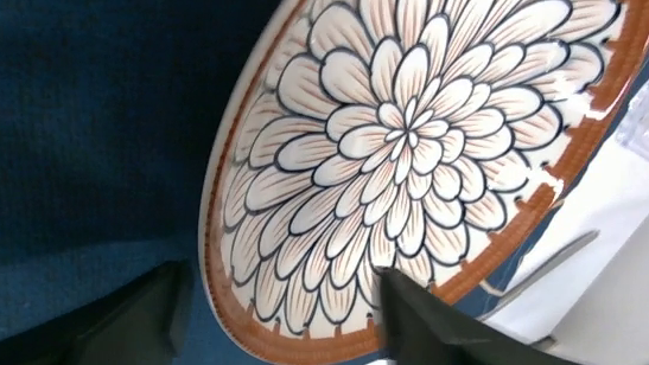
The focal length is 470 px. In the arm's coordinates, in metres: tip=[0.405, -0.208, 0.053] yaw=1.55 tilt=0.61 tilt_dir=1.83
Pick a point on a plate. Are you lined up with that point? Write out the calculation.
Plate: pixel (433, 82)
Where the gripper would land if it went straight down: (251, 242)
Error right in the picture ≈ 0.087 m
Error up in the picture ≈ 0.033 m
Picture right, in the arm's axes = (cos(yaw), sin(yaw)) = (cos(1.55), sin(1.55)) = (0.021, 1.000)
Picture up, in the arm's axes = (-sin(yaw), cos(yaw)) = (-1.000, 0.021)
Move = error right × picture right + error up × picture up = 0.087 × (0.021, 1.000) + 0.033 × (-1.000, 0.021) = (-0.031, 0.088) m
New position = tip + move = (0.405, -0.208) + (-0.031, 0.088) = (0.374, -0.120) m
Length of the move = √((-0.031)² + 0.088²) = 0.093 m
Lined up (within 0.02 m)? 0.093 ≥ 0.02, so no
